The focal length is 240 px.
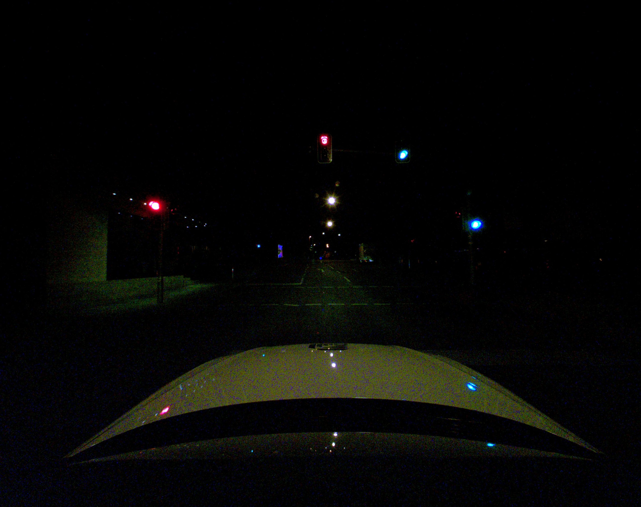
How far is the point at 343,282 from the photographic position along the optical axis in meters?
13.3

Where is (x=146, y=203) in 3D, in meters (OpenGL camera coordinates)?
(-5.66, 1.52, -7.61)

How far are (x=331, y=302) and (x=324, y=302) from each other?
0.21 m

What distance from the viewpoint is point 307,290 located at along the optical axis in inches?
404

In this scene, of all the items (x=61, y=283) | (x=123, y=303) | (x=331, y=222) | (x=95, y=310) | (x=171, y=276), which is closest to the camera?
(x=61, y=283)

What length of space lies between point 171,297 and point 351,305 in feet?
20.8

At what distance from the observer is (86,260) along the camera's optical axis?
6.74 meters

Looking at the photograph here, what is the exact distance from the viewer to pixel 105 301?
727 cm

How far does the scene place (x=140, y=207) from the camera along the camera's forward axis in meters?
8.29

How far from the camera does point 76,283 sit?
21.0ft

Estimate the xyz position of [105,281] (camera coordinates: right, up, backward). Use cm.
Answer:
(-666, -88, -729)

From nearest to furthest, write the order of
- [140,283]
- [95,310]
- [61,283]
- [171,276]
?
[61,283]
[95,310]
[140,283]
[171,276]

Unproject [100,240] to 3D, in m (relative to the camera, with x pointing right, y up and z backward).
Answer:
(-6.68, 0.35, -7.12)

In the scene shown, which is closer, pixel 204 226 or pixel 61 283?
pixel 61 283

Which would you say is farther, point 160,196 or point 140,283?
point 160,196

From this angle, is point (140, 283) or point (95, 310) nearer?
point (95, 310)

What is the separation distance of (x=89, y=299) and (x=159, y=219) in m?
2.86

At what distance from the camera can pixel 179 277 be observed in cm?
1081

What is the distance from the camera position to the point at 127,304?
7165 mm

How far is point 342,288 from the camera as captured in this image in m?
10.7

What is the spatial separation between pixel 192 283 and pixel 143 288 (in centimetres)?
297

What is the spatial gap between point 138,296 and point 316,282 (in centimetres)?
766

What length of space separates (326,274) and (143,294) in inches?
441
